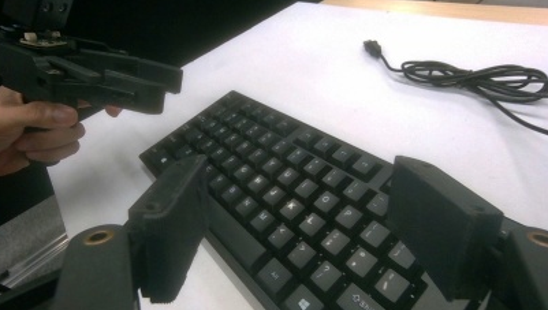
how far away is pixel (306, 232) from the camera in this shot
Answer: I'd say 18.6 cm.
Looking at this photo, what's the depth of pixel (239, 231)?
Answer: Around 20.2 cm.
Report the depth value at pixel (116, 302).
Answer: 4.7 cm, roughly.
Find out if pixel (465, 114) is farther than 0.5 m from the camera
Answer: no
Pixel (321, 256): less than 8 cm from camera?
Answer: no
